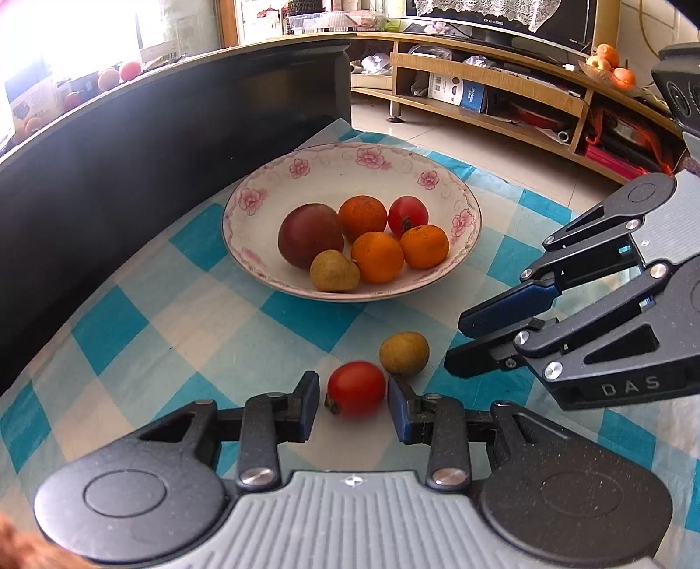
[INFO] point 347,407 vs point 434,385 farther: Point 434,385
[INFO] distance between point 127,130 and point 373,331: 23 centimeters
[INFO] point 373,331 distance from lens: 19 centimeters
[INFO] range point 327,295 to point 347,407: 6 centimeters
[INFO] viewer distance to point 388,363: 16 centimeters
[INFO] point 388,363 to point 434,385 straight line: 3 centimeters
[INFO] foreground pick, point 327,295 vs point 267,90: Point 327,295
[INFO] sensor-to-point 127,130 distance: 17 centimeters
